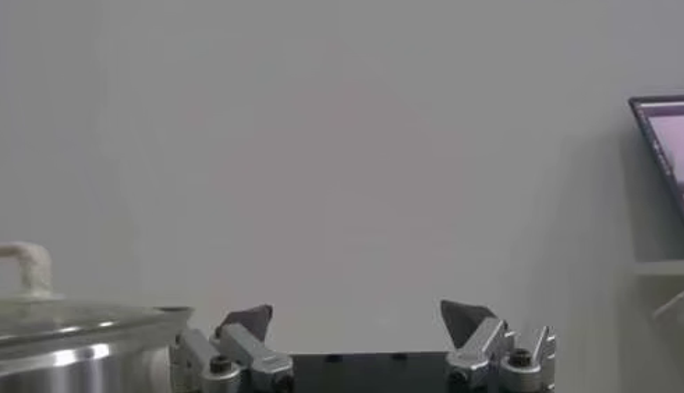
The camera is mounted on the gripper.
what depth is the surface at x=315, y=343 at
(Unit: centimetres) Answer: 62.6 cm or so.
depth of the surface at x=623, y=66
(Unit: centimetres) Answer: 73.2 cm from the camera.
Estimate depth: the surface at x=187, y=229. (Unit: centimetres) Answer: That's 63.5 cm.
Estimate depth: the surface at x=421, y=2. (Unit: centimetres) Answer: About 71.5 cm.
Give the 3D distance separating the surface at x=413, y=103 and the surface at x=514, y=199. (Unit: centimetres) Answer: Roughly 20.7 cm in a straight line.
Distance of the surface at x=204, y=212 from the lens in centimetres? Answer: Looks like 63.9 cm.
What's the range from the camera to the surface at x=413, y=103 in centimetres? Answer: Maybe 68.7 cm.
